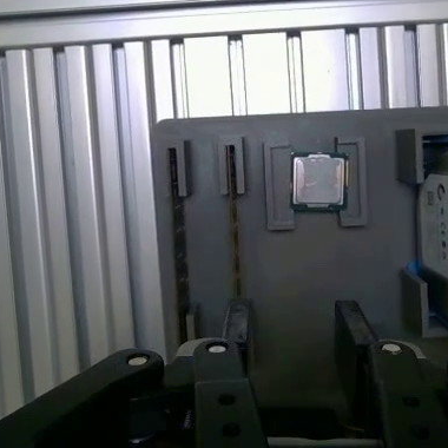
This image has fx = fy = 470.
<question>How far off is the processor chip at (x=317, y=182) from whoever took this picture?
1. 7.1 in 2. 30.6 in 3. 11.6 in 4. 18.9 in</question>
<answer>3. 11.6 in</answer>
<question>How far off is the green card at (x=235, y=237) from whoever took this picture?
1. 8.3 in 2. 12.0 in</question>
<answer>2. 12.0 in</answer>
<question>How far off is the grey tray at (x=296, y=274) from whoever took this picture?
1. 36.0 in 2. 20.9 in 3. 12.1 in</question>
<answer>3. 12.1 in</answer>
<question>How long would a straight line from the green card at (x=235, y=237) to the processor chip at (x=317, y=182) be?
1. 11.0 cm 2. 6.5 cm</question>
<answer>2. 6.5 cm</answer>
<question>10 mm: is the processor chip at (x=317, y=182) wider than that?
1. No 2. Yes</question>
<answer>2. Yes</answer>
